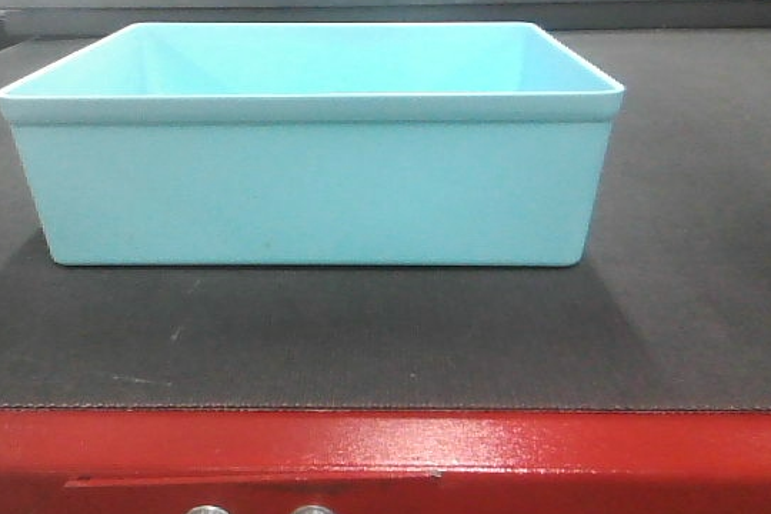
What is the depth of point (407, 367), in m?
0.31
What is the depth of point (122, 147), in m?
0.36
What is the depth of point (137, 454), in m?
0.27
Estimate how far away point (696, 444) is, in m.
0.27
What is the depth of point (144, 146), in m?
0.36
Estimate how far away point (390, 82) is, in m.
0.58
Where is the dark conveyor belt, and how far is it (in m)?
(693, 264), 0.394 m
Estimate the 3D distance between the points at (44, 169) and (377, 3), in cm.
81.0
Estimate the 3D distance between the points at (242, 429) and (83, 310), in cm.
13.0
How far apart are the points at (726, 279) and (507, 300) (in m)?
0.12
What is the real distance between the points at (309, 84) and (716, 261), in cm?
33.4
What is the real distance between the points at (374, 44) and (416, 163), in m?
0.23
